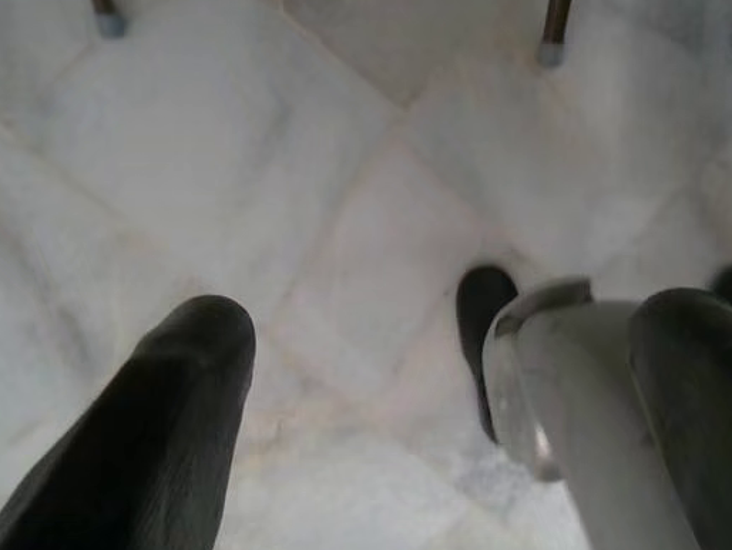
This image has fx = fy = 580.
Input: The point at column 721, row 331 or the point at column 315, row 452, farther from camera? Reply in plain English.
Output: It would be the point at column 315, row 452.
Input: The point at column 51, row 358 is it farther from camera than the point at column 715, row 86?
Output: yes
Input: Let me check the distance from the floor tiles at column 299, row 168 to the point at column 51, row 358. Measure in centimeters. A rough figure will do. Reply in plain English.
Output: ~34 cm
